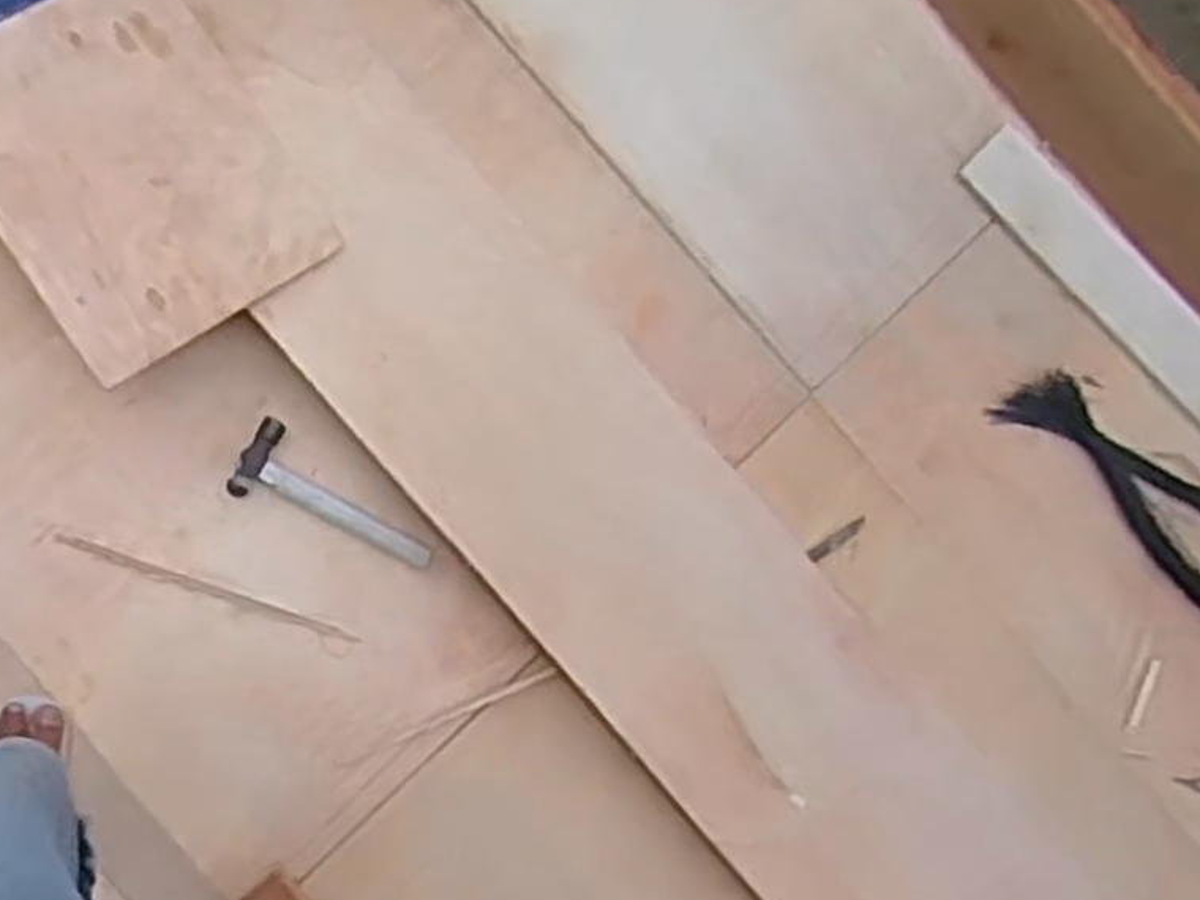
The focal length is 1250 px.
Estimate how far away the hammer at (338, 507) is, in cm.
133.9
